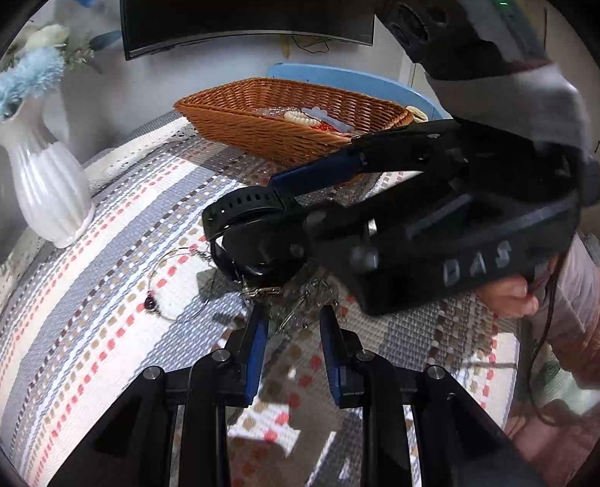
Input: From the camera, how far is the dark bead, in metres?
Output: 0.132m
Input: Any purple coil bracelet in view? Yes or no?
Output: No
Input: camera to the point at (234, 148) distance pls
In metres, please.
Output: 0.278m
